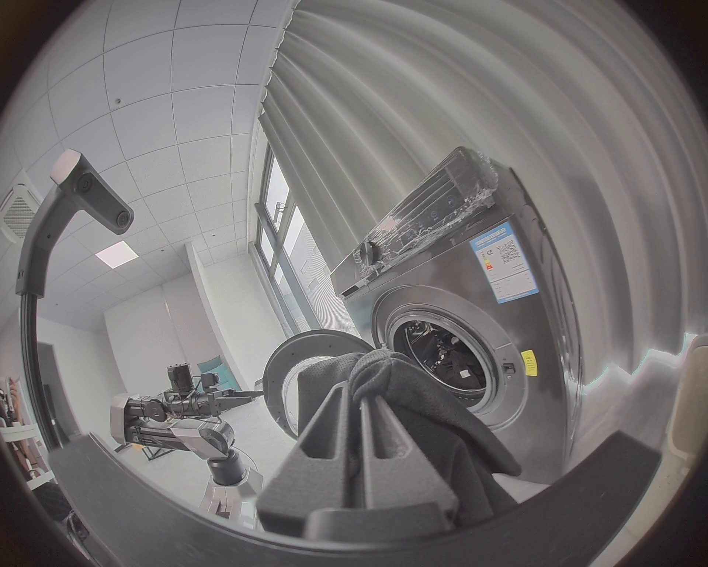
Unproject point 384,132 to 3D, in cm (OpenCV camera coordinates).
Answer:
(14.4, -73.3, 77.5)

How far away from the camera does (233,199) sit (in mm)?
2541

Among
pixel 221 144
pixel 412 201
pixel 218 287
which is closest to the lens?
pixel 412 201

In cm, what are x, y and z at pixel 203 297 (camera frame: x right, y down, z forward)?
(-243.7, 22.4, 259.6)

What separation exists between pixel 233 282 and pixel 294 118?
3488 mm

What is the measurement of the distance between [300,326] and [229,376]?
5.447ft

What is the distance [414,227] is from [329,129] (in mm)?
1043

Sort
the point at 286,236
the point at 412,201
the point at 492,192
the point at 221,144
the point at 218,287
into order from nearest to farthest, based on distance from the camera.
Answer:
the point at 492,192 < the point at 412,201 < the point at 221,144 < the point at 286,236 < the point at 218,287

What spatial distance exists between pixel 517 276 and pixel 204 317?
4429 millimetres

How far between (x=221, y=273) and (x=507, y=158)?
4.580 meters

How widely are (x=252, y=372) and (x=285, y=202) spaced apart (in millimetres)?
3061

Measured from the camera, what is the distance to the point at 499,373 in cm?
29.4

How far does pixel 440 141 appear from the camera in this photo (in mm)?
583

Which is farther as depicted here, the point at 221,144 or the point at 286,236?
the point at 286,236

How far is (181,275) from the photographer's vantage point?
10.450 ft

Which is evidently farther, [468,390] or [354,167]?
[354,167]

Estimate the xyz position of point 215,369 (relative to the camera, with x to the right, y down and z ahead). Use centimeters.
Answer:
(-261.5, 160.9, 291.1)

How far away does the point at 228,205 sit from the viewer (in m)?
2.567

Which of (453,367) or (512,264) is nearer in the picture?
(512,264)

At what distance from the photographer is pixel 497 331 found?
0.275 metres

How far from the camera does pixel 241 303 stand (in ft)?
11.649

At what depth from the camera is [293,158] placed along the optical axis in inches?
49.64

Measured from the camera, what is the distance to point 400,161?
771 millimetres
